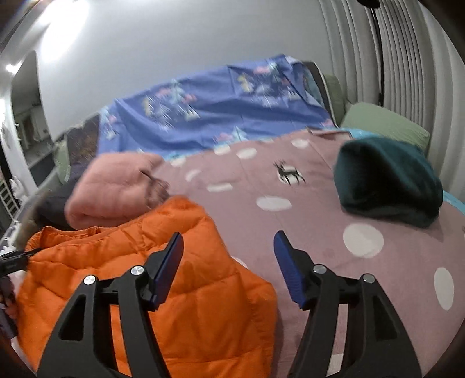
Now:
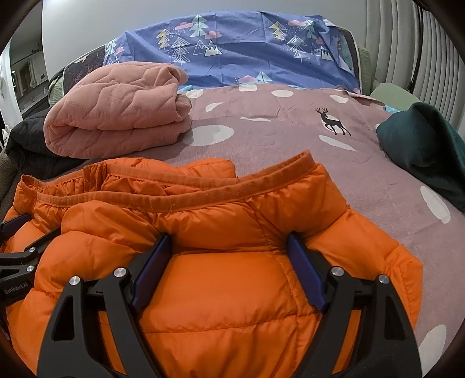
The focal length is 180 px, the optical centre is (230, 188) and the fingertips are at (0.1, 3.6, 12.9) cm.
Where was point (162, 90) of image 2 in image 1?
[137, 189]
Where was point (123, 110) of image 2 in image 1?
[114, 205]
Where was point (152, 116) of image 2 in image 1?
[133, 209]
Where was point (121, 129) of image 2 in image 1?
[116, 217]
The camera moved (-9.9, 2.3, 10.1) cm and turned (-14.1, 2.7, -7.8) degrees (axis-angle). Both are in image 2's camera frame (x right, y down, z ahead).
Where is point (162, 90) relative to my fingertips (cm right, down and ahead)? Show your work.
Same point in image 1: (137, 189)
Lens distortion: too large to triangulate
Depth: about 17.6 cm
Right of the camera: about -8.0 cm
Down from the camera: about -11.5 cm
Offset = (right, down, depth) - fingertips = (-8.0, -11.5, 17.6) - (0.1, 3.6, 12.9) = (-8.1, -15.1, 4.7) cm
Between the fingers? no
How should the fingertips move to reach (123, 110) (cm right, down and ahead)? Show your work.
Same point in image 1: (114, 205)
Lens distortion: too large to triangulate
Depth: about 16.0 cm
Right of the camera: about -12.0 cm
Down from the camera: about -8.8 cm
Offset = (right, down, depth) - fingertips = (-12.0, -8.8, 16.0) - (0.1, 3.6, 12.9) = (-12.1, -12.4, 3.1) cm
Between the fingers? no
